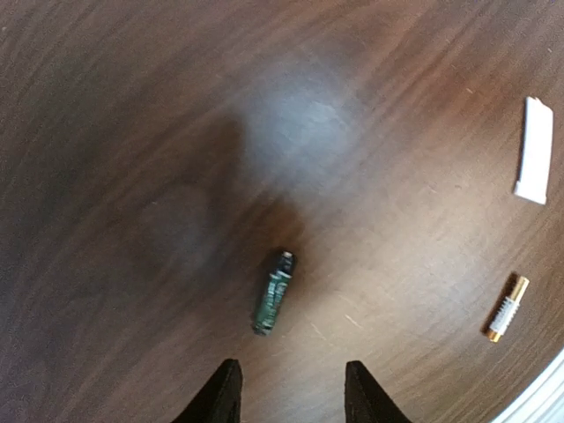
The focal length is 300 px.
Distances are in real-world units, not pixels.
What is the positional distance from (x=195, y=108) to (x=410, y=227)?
0.12m

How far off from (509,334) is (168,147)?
0.772ft

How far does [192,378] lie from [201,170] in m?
0.12

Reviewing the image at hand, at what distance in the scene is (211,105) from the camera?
13.3 cm

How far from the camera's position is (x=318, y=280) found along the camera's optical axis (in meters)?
0.14

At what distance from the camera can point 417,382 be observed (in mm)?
154

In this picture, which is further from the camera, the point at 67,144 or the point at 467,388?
the point at 467,388

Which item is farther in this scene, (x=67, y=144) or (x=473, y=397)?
(x=473, y=397)

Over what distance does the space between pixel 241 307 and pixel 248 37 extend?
0.14 m

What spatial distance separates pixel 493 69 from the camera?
12.9 cm

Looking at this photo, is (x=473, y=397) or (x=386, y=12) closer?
(x=386, y=12)

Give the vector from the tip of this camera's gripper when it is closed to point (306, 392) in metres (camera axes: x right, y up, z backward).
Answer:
(0.009, -0.047, -0.060)

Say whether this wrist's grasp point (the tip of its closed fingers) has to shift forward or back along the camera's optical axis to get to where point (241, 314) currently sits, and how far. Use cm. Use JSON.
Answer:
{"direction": "forward", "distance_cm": 5.3}

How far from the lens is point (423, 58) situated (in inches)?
5.10

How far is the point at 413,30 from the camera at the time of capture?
127 millimetres

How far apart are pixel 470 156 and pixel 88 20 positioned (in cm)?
23.6

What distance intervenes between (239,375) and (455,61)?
182 mm

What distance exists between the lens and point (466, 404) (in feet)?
0.52

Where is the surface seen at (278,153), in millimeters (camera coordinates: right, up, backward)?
(-5, 31, -136)

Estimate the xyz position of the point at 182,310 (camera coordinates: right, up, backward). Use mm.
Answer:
(-57, -48, -146)

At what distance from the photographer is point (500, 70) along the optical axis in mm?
129

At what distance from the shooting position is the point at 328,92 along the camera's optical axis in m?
0.13

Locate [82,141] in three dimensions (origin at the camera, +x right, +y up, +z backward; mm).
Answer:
(-115, 44, -134)

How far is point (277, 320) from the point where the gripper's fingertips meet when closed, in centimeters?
5.4

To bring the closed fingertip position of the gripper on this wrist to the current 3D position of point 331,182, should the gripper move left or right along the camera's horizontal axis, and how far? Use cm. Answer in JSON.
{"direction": "right", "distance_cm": 1.9}
